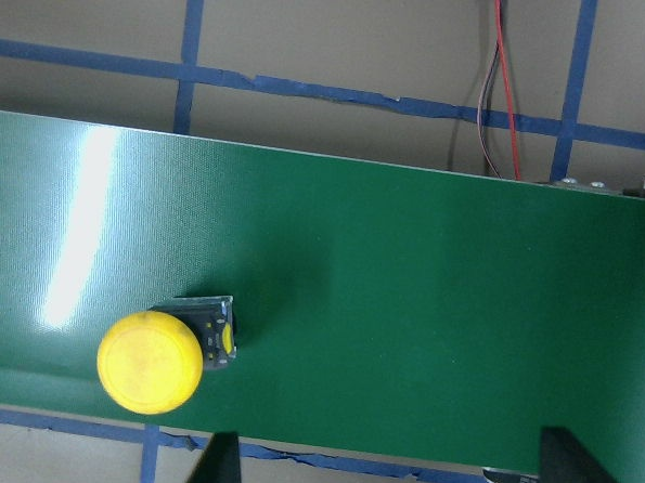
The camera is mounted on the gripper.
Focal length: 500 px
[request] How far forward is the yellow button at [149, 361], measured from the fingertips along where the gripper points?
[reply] 44 millimeters.
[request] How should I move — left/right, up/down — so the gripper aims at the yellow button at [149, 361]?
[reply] Left by 93 millimeters, up by 14 millimeters.
